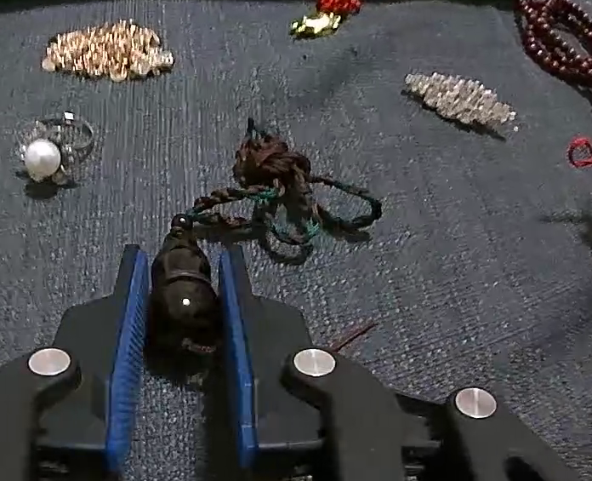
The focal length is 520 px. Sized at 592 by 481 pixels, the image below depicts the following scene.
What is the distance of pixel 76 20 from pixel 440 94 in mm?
147

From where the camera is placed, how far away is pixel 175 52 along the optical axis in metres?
0.182

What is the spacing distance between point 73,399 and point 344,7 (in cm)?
18.9

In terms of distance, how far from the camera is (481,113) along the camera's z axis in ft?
0.604

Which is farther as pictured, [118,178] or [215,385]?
[118,178]

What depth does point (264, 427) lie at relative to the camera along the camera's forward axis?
0.071m

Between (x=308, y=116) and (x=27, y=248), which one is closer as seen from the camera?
(x=27, y=248)

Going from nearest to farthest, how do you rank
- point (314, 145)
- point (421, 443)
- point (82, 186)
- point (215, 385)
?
1. point (421, 443)
2. point (215, 385)
3. point (82, 186)
4. point (314, 145)

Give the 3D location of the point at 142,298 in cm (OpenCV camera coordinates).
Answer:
(-3.2, 1.3, 10.7)

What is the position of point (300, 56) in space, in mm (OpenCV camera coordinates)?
(3, -69, 191)

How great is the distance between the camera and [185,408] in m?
0.119

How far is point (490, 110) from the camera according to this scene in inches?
7.22

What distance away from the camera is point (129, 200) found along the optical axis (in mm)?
146

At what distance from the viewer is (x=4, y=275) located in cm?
12.6

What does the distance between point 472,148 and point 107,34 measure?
0.472 feet

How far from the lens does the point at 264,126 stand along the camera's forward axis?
169 mm

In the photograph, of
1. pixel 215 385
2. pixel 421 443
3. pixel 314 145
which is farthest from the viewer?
pixel 314 145

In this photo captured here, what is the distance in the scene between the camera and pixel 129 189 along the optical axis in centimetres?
14.8

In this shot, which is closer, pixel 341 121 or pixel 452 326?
pixel 452 326

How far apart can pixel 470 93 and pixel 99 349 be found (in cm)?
15.9

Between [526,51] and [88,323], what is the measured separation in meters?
0.225

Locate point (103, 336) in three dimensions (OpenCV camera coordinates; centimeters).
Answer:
(-3.2, 1.7, 8.5)

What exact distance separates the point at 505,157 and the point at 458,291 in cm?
6.2
